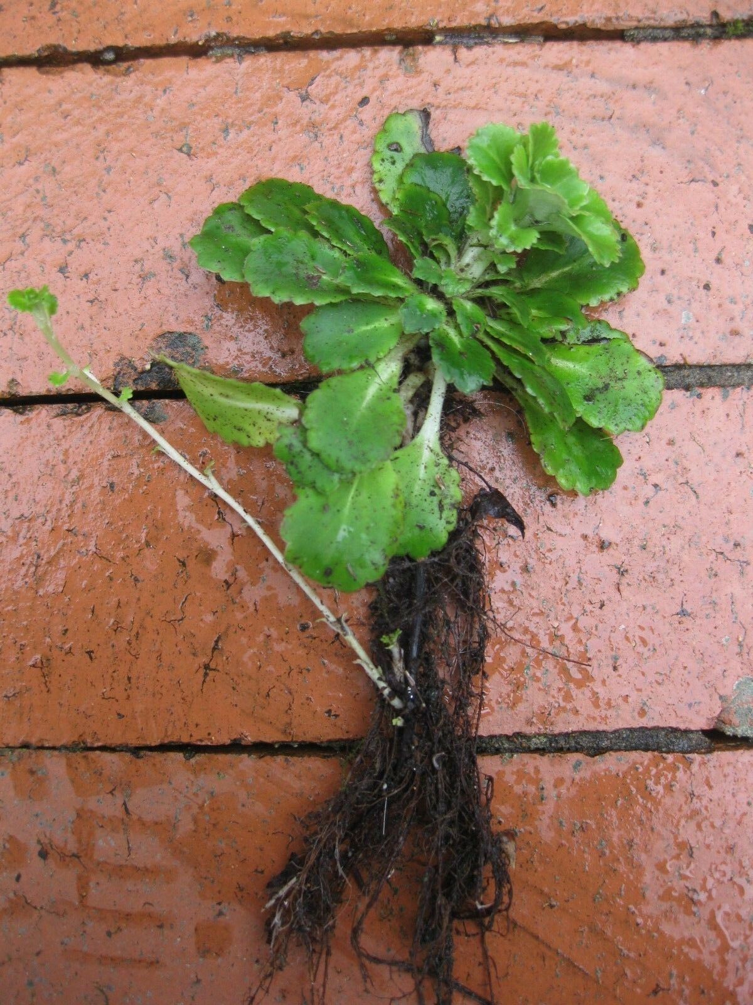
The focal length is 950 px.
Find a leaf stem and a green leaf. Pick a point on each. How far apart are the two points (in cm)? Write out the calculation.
Leaf stem: at (231, 502), depth ~ 25.7 cm
Green leaf: at (236, 405), depth ~ 25.1 cm
Gap in the image plane ~ 2.6 cm
Depth gap = 25.7 - 25.1 = 0.6 cm
Total distance = sqrt(gap in the image plane**2 + depth gap**2) = sqrt(2.6**2 + 0.6**2) = 2.7 cm
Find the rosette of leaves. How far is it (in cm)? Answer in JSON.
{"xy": [430, 328], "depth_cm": 23.6}
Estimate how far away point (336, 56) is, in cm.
28.2
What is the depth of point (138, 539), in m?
0.27
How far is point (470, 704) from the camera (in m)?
0.26
